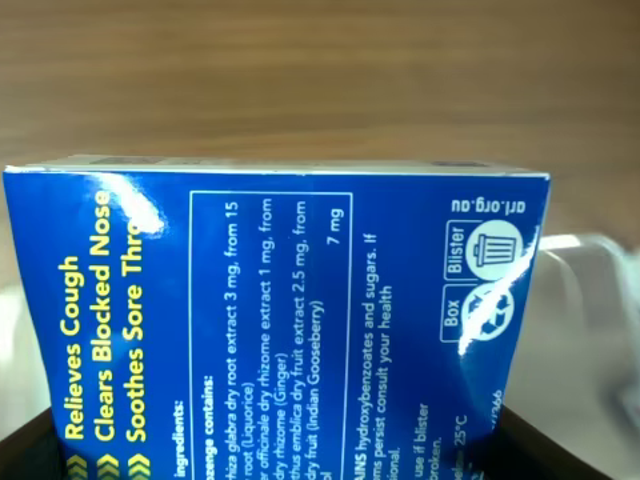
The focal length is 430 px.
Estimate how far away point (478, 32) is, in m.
0.361
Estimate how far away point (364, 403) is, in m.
0.069
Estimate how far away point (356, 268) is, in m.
0.066
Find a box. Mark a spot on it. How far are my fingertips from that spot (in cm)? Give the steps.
Where the fingertips would meet: at (279, 394), depth ≈ 9.5 cm
Box: at (276, 304), depth ≈ 6.7 cm
Ahead = object depth - fingertip depth = 6.7 - 9.5 = -2.8 cm
Right of the fingertips ≈ 0.0 cm
Down from the fingertips ≈ -2.4 cm
Distance = √(ahead² + right² + down²) = √((-2.8)² + 0.0² + (-2.4)²) = 3.7 cm
